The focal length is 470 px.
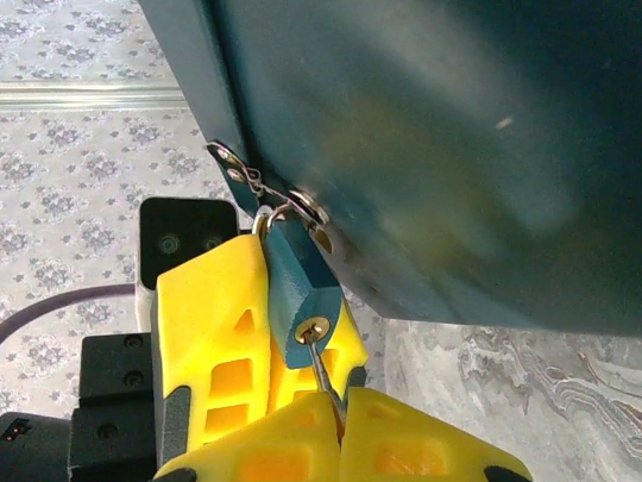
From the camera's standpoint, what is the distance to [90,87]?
2.443 ft

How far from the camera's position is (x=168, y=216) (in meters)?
0.193

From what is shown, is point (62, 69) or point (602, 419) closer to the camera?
point (602, 419)

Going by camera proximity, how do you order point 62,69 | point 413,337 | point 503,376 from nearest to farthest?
1. point 503,376
2. point 413,337
3. point 62,69

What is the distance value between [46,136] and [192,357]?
0.783 meters

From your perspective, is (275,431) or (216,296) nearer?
(275,431)

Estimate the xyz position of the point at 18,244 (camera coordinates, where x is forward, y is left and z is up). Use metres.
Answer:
(0.707, 0.455, -0.005)

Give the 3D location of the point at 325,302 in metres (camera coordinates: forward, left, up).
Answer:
(0.098, -0.001, -0.013)

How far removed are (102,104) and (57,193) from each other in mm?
159

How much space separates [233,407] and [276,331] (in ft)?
0.088

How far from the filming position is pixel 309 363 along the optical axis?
0.105 m

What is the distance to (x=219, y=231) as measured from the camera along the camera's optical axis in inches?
7.86

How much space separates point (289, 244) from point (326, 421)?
0.041 m

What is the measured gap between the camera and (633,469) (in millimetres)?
163

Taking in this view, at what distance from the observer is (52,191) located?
728 mm

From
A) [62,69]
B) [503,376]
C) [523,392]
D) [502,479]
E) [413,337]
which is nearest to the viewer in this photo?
[502,479]

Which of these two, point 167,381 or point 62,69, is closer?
point 167,381

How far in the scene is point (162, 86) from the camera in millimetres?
753

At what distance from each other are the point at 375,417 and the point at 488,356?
0.232 m

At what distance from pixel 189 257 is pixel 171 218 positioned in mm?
18

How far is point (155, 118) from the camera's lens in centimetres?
76.6

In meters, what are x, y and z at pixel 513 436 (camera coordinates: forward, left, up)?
(0.257, -0.108, -0.110)

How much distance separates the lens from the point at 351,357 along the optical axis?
0.402 ft
